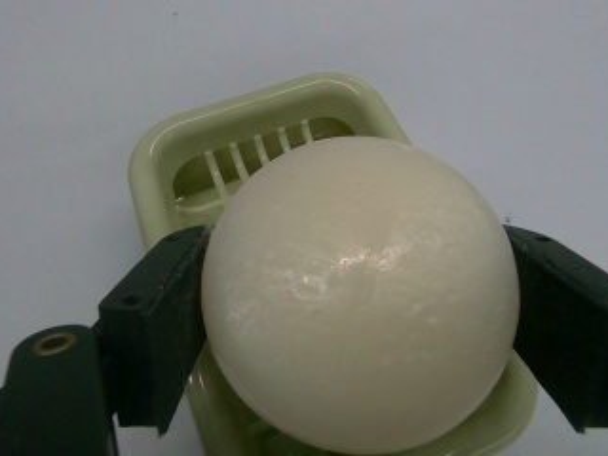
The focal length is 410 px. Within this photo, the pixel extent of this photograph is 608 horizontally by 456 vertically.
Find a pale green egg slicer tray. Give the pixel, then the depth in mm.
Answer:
(190, 152), 134 mm

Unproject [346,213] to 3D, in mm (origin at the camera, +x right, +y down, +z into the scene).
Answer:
(8, -3, 75)

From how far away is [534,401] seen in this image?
0.100 m

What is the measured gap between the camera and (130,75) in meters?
0.177

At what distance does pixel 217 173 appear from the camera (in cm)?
14.1

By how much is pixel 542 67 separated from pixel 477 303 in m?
0.159

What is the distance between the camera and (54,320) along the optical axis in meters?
0.136

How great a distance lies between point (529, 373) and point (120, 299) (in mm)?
86

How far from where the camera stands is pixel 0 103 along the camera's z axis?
17.0cm

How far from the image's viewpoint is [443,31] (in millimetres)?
191

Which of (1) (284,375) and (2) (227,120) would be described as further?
(2) (227,120)

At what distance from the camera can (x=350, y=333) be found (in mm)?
69

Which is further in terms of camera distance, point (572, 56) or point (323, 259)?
point (572, 56)

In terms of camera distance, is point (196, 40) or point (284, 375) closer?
point (284, 375)

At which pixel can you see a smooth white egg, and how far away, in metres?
[360,295], 0.070 metres

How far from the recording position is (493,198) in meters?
0.157

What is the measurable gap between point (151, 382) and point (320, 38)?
6.58 inches

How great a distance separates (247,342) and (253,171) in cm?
8.3

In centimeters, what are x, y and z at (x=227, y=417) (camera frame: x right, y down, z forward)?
(-1.8, 4.5, 9.8)
